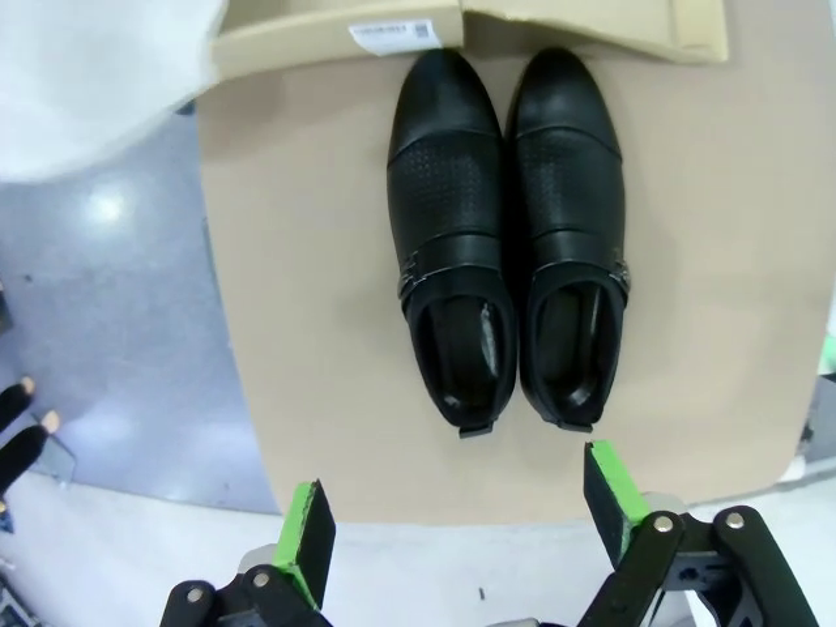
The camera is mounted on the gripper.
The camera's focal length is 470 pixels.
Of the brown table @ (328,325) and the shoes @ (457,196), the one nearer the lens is the shoes.
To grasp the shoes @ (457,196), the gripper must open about 8.4 cm.
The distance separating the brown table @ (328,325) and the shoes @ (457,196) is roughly 17.2 cm.
